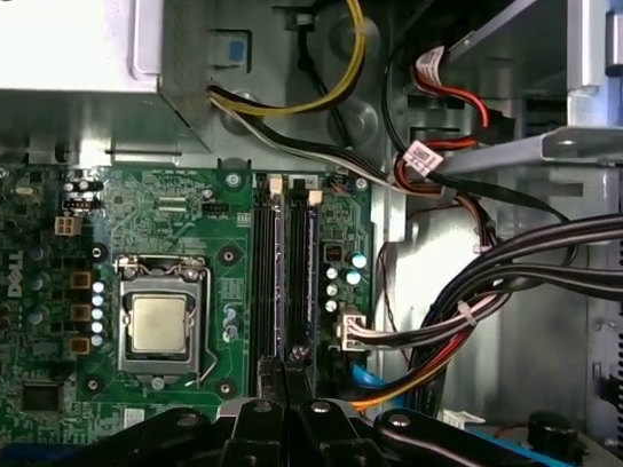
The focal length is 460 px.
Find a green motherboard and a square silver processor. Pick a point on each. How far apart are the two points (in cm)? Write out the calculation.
Green motherboard: at (36, 269), depth ≈ 25.7 cm
Square silver processor: at (158, 317), depth ≈ 25.1 cm
Offset in the image plane ≈ 7.6 cm
Depth offset = 25.7 − 25.1 = 0.6 cm
Distance = √(offset in the image plane² + depth offset²) = √(7.6² + 0.6²) = 7.6 cm
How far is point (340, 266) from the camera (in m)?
0.255
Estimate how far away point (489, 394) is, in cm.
27.5
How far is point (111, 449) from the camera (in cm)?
9.1
